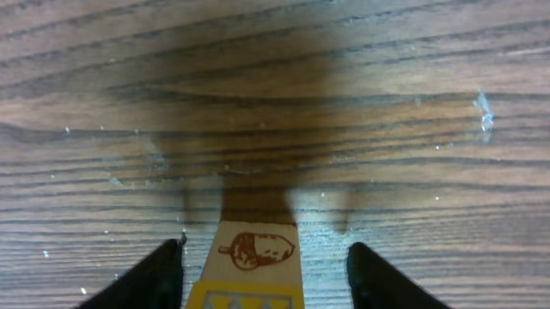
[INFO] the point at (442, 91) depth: 86 mm.
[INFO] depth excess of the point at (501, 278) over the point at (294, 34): 30 mm.
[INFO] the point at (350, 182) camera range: 99 mm.
